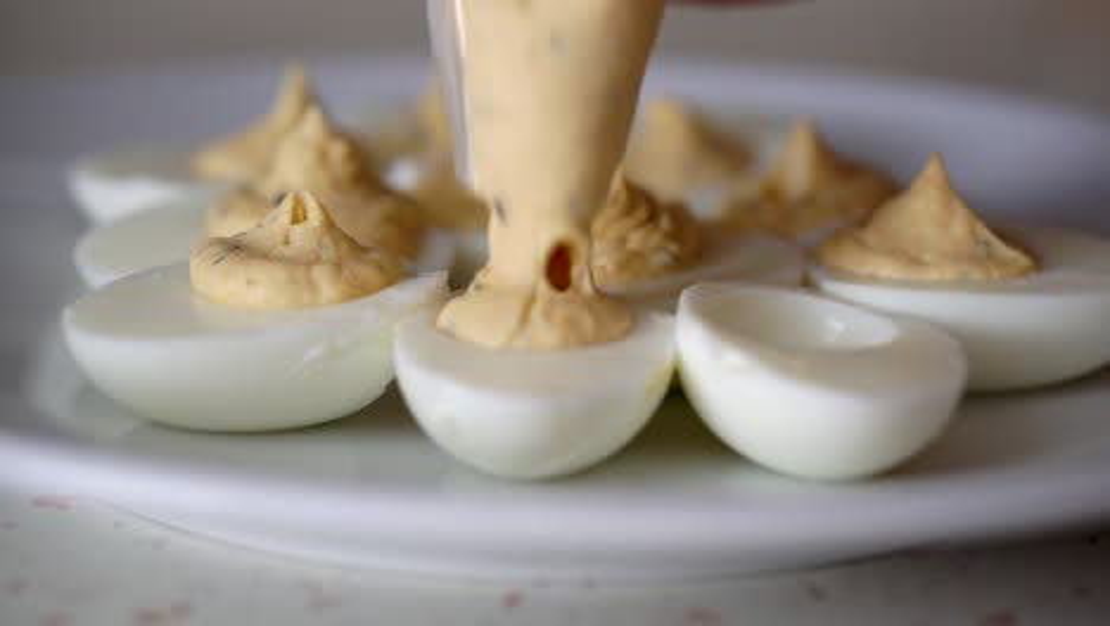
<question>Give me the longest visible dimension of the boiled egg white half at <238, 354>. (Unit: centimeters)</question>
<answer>5.2</answer>
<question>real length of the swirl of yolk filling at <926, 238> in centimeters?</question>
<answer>3.2</answer>
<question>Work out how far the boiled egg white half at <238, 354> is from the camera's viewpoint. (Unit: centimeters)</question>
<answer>32.2</answer>
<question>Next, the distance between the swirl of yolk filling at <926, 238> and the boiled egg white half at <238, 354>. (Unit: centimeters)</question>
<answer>10.9</answer>
